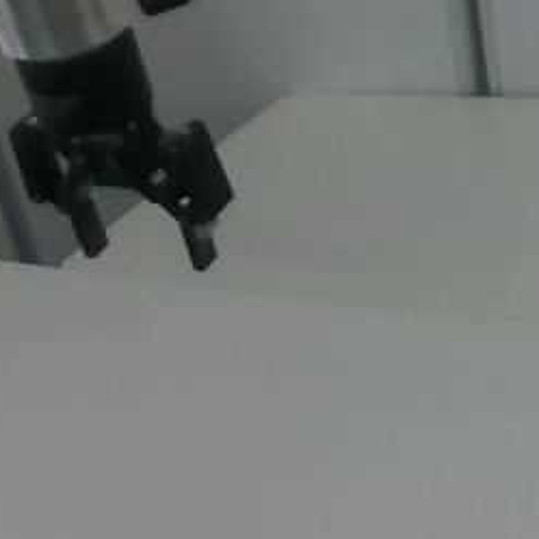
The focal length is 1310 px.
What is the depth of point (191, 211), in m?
0.853
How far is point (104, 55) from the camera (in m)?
0.794
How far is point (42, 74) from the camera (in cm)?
79.0
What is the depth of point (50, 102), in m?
0.801
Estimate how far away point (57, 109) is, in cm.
80.4
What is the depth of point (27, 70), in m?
0.800
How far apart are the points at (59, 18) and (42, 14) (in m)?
0.010
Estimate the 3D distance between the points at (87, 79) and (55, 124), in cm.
4.1
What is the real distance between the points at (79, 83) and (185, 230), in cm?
12.1
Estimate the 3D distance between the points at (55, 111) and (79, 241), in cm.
13.1
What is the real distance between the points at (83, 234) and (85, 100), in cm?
13.6
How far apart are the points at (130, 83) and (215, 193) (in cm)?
8.8
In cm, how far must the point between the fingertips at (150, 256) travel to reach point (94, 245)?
4.4
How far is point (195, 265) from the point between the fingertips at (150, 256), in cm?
4.8
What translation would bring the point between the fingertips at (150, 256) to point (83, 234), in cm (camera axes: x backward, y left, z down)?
0.1, 4.6, -1.5
